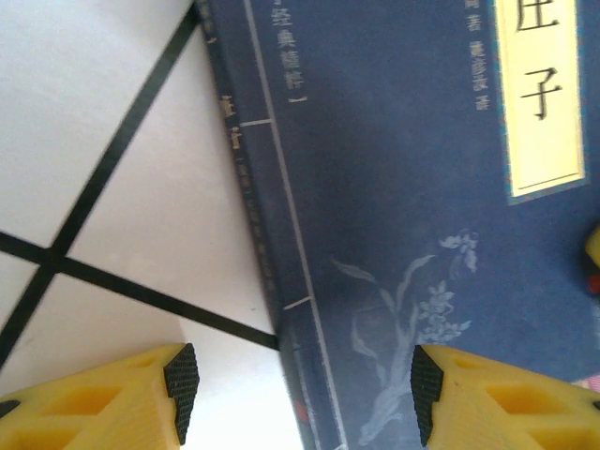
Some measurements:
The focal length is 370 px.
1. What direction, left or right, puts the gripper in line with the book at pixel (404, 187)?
right
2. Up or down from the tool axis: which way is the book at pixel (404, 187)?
up
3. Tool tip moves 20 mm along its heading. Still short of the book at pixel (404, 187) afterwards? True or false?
true
